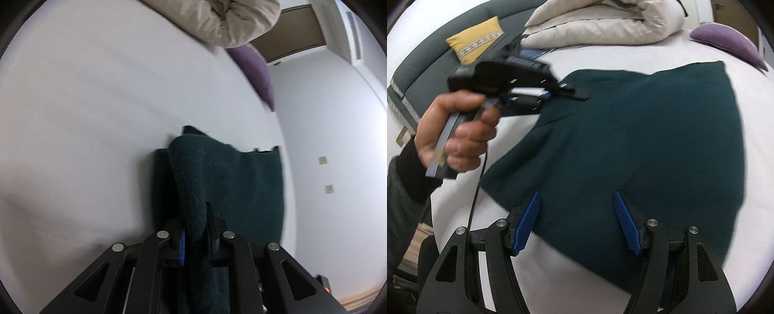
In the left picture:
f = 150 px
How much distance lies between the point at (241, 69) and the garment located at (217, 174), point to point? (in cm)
71.6 cm
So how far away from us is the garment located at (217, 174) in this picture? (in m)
0.137 m
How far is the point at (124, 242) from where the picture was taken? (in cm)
9.3 cm
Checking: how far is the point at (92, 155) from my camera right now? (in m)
0.092 m
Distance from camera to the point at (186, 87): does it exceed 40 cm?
nope
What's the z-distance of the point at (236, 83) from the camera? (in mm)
434 mm
